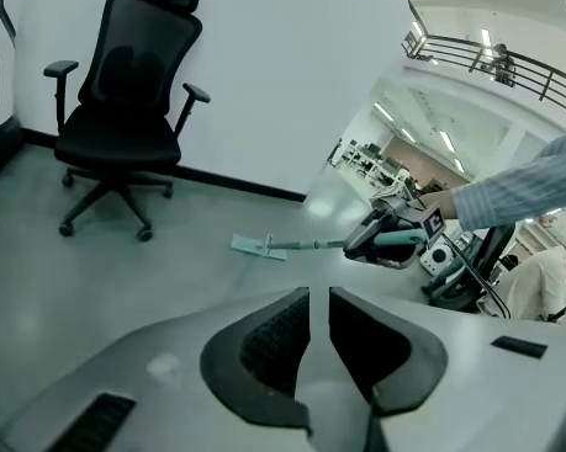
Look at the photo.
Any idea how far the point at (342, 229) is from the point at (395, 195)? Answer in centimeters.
175.1 cm
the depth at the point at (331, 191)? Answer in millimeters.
2806 mm
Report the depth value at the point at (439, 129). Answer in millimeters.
3120 mm
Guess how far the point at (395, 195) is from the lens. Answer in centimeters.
32.0 cm
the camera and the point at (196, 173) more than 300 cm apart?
Nope
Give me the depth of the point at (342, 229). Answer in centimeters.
201.2 cm
